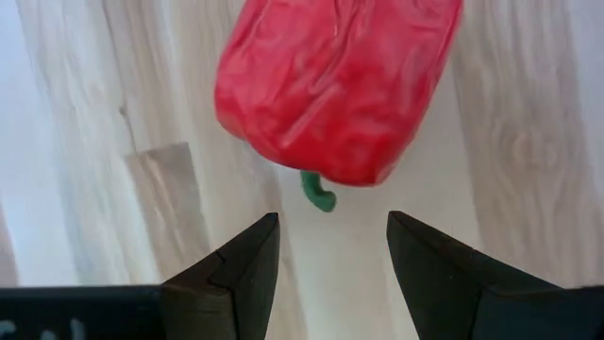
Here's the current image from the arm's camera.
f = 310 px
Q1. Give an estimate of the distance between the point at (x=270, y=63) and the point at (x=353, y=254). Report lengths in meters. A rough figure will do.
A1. The real-world distance between the point at (x=270, y=63) and the point at (x=353, y=254) is approximately 0.10 meters.

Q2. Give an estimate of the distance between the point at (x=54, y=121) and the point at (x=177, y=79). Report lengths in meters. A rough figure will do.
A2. The real-world distance between the point at (x=54, y=121) and the point at (x=177, y=79) is approximately 0.08 meters.

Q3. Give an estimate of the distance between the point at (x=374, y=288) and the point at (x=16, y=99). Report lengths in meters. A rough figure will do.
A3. The real-world distance between the point at (x=374, y=288) and the point at (x=16, y=99) is approximately 0.23 meters.

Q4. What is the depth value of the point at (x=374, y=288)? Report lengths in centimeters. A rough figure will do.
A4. The depth of the point at (x=374, y=288) is 15 centimeters.

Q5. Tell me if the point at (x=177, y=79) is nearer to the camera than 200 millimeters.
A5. yep

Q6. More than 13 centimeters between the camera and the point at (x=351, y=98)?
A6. nope

